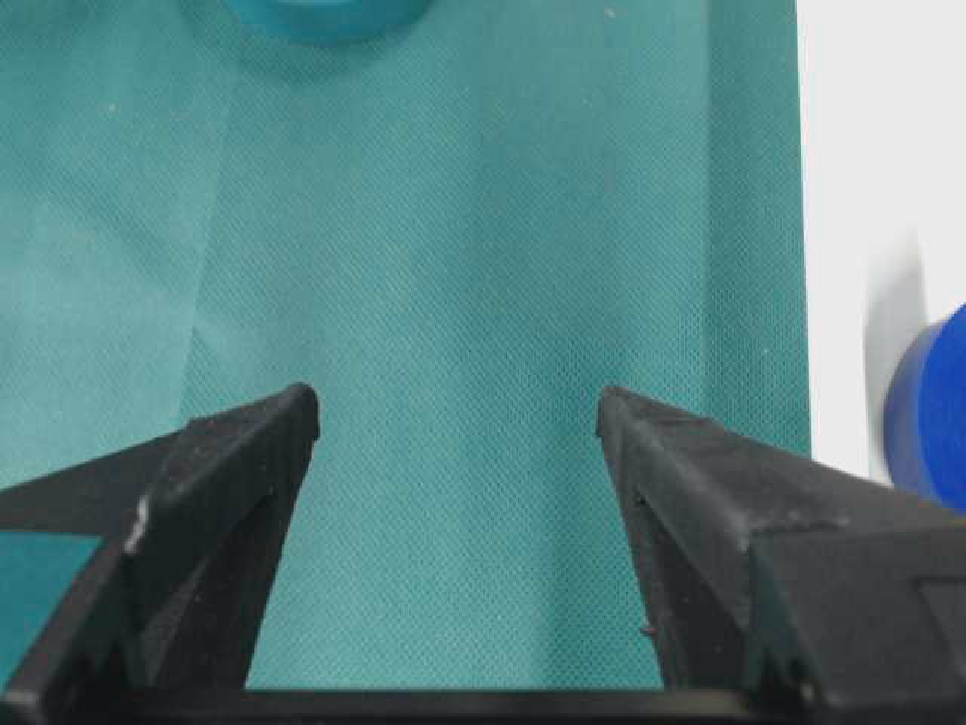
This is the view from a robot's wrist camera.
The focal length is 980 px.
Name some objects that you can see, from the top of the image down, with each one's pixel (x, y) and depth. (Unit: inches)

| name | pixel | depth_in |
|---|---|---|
| green cloth | [470, 222] | 9.7 |
| blue round object | [926, 401] | 8.3 |

